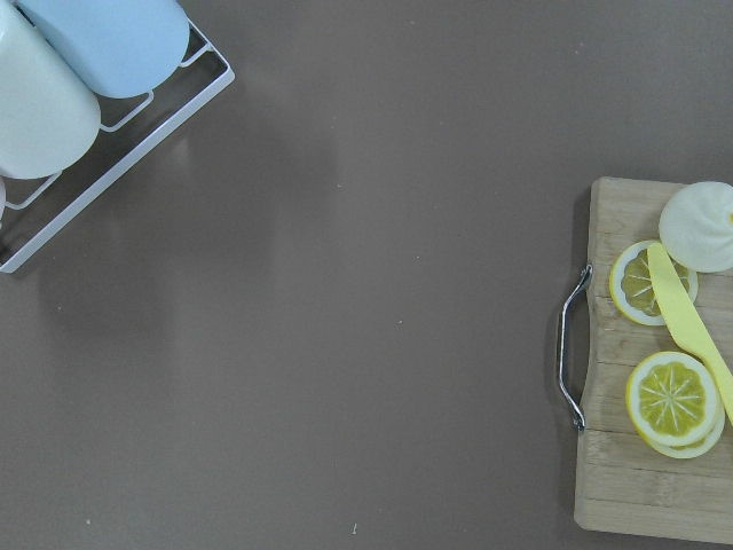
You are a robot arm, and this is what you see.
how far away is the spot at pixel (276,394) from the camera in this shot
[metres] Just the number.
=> 0.373
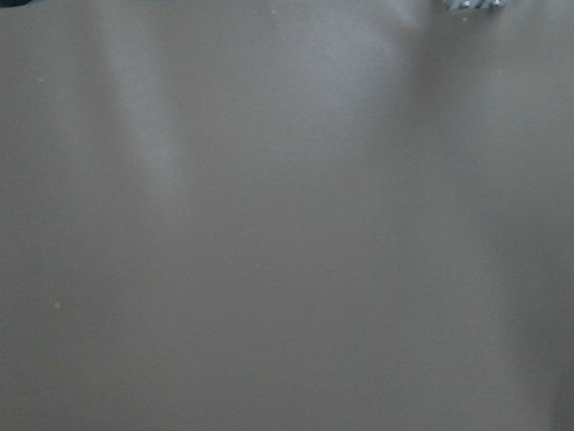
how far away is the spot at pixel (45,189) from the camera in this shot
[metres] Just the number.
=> 0.353
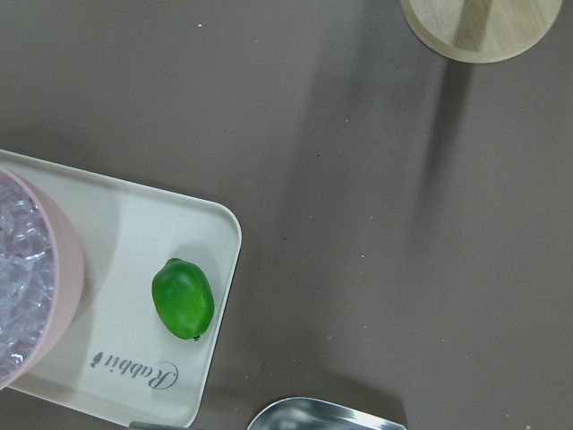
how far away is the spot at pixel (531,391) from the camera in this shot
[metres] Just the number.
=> 0.358
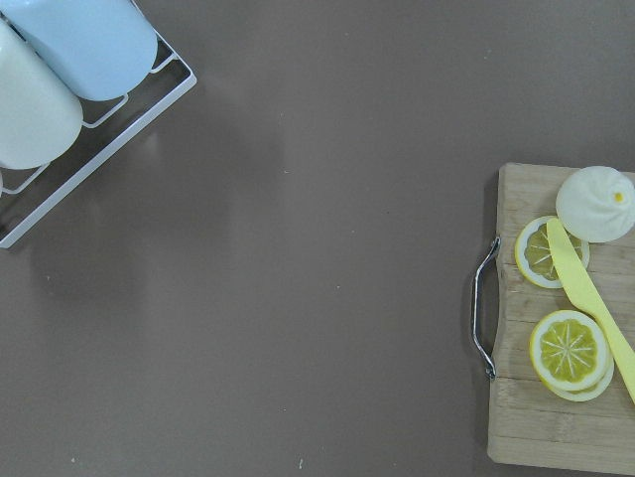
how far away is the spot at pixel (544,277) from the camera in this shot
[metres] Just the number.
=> 0.362
